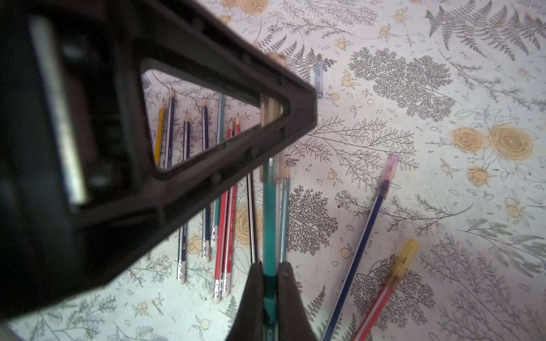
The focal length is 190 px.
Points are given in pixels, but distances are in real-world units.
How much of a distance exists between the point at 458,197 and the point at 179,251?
28.3 centimetres

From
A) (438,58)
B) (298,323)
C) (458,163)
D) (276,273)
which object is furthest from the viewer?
(438,58)

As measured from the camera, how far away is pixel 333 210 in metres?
0.196

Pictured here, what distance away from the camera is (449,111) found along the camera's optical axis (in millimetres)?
223

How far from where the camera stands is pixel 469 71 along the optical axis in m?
0.237

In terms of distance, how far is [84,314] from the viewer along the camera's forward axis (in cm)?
18.5

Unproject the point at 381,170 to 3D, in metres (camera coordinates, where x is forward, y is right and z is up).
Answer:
(0.205, 0.119, -0.003)

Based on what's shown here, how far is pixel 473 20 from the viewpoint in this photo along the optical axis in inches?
10.28

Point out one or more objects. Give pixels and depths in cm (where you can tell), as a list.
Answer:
- yellow cover [405,260]: 17.3 cm
- clear protective cover [270,170]
- purple cover [388,173]: 19.8 cm
- teal pencil [269,224]

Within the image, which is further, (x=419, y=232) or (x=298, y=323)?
(x=419, y=232)

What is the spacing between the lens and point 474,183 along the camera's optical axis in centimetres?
19.6

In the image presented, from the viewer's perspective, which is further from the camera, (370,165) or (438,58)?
(438,58)

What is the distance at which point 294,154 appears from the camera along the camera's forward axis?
0.219 metres

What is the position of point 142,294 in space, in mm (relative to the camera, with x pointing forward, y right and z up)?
(186, -123, -115)

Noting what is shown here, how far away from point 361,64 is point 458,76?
11.5 cm

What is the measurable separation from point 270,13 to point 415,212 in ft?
1.046

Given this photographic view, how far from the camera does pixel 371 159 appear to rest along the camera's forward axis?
0.210m

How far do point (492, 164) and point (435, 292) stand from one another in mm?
141
